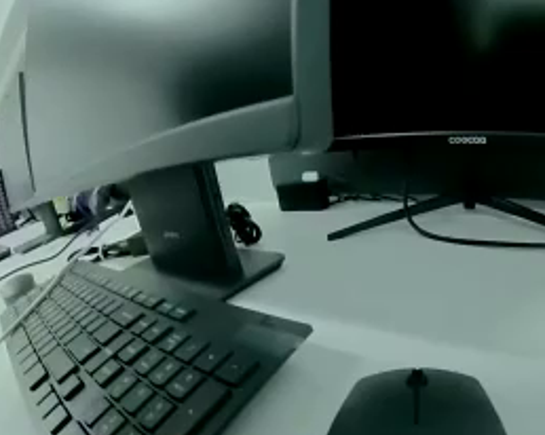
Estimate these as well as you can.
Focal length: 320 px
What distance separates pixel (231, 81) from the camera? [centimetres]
It's 13.2 cm away.
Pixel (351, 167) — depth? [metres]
Depth: 0.591 m.
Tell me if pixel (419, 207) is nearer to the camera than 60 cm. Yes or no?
Yes.
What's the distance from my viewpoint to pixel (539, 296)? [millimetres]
Approximately 180 mm.
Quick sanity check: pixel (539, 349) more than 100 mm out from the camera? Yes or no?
Yes.
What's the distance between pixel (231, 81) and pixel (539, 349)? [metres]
Looks like 0.213 m.
